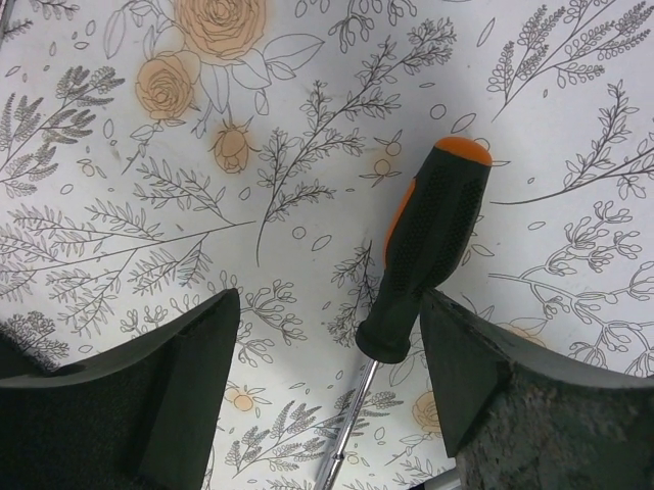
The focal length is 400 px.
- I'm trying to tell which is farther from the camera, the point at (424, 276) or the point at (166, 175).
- Between the point at (424, 276) and the point at (166, 175), the greater distance from the camera belongs to the point at (166, 175).
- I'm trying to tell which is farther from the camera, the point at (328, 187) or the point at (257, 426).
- Between the point at (328, 187) and the point at (257, 426), the greater distance from the camera belongs to the point at (257, 426).
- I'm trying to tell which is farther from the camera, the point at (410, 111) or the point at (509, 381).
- Between the point at (410, 111) and the point at (509, 381), the greater distance from the camera belongs to the point at (410, 111).
